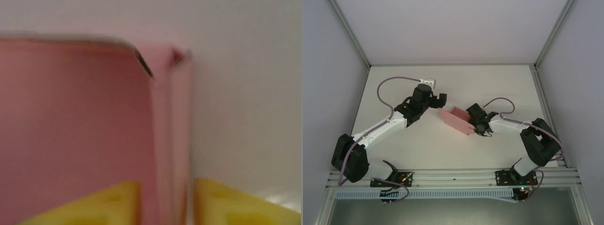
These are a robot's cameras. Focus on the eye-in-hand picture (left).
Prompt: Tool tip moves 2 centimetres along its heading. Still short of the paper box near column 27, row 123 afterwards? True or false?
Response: True.

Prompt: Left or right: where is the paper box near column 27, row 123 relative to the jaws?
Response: Left, I think.

